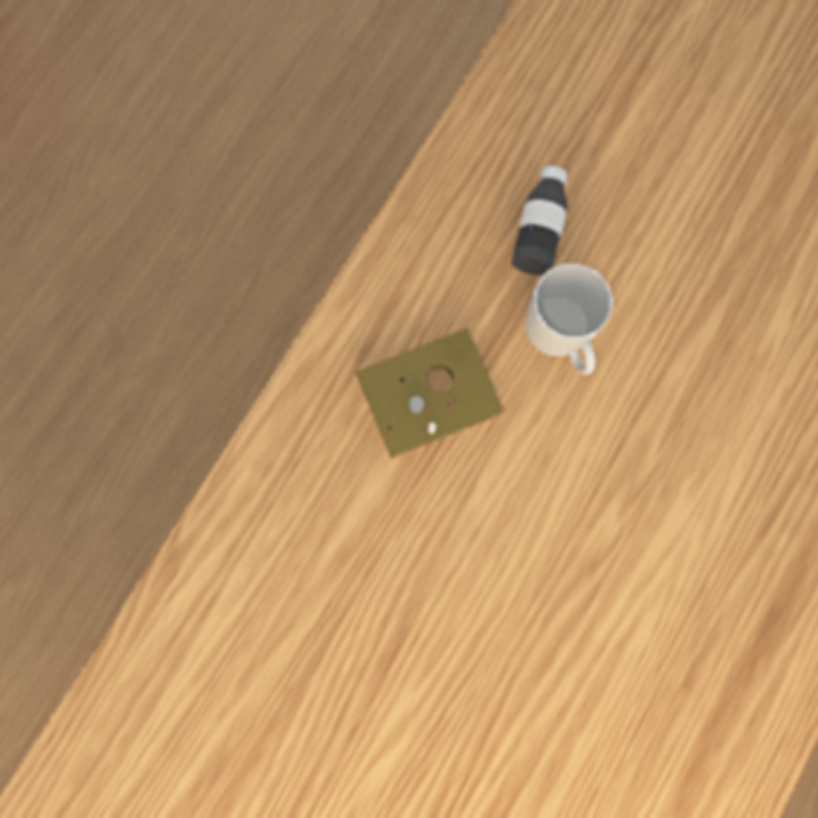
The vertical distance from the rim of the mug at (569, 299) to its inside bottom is 90 millimeters.
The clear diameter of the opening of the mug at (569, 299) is 81 millimeters.
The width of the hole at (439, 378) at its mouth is 33 millimeters.
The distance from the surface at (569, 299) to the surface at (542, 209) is 109 millimeters.
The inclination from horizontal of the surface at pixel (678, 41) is 0 deg.
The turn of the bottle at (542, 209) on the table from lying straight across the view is 75 deg.
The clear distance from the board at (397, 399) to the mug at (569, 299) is 63 millimeters.
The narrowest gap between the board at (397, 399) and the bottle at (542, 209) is 94 millimeters.
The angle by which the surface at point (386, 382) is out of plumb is 90 deg.
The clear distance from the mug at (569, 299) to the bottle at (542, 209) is 19 millimeters.
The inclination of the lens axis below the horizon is 78 deg.
